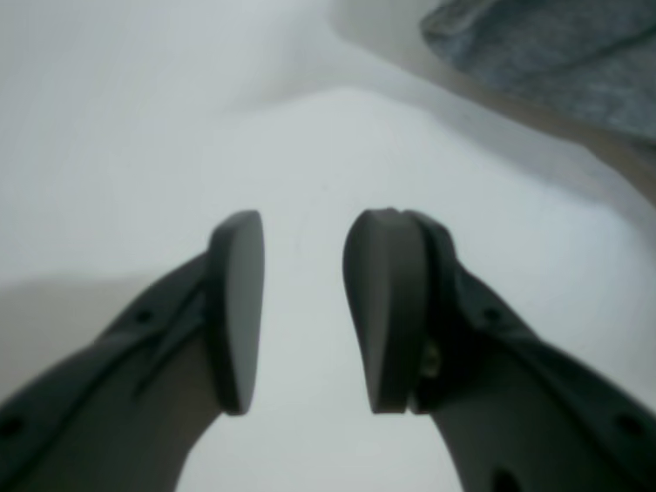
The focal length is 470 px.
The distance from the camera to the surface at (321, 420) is 18.5 centimetres.
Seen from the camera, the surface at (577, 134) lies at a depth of 18.6 centimetres.
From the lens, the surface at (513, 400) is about 7.1 centimetres away.
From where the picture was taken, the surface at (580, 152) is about 18.6 centimetres away.
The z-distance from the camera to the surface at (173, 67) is 17.6 centimetres.
